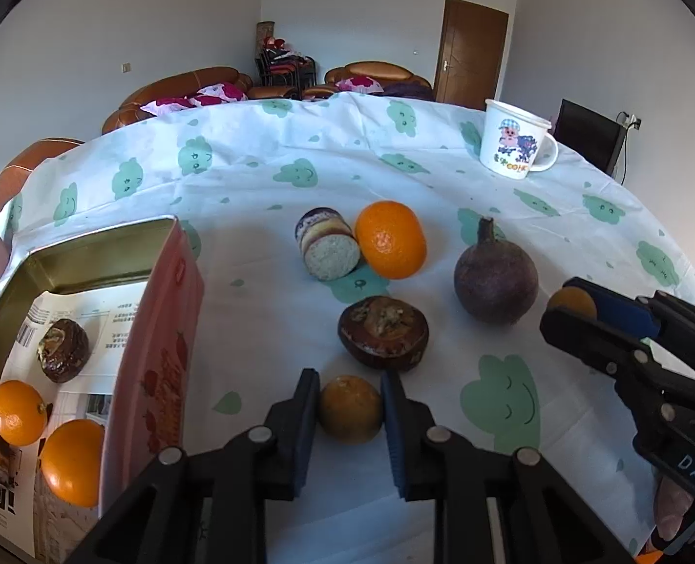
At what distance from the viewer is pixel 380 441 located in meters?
0.11

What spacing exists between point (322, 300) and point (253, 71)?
4453 mm

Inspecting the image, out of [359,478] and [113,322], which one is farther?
[113,322]

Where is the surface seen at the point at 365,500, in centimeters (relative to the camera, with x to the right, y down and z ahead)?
(0.7, 8.2, 9.0)

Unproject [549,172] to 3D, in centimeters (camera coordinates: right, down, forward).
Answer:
(30.1, -17.1, 35.3)

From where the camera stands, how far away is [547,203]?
0.30 m

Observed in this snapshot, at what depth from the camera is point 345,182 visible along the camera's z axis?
27.6 centimetres

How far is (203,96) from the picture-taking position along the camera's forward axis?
2136 millimetres

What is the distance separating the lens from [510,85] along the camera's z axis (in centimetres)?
290.2

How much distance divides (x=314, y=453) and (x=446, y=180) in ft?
0.96

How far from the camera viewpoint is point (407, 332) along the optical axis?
127 mm

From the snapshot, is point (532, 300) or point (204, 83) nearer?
point (532, 300)

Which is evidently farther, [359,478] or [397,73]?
[397,73]

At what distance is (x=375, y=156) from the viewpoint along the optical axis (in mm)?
341

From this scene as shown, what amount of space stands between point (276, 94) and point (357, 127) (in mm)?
3227

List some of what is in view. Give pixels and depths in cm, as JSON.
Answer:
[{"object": "dark brown fruit", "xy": [383, 333], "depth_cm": 12.6}, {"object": "small brownish-yellow fruit", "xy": [349, 410], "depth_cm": 9.7}, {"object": "pink tin", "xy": [162, 339], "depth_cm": 10.4}]

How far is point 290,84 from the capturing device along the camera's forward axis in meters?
3.26

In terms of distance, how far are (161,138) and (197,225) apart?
0.19m
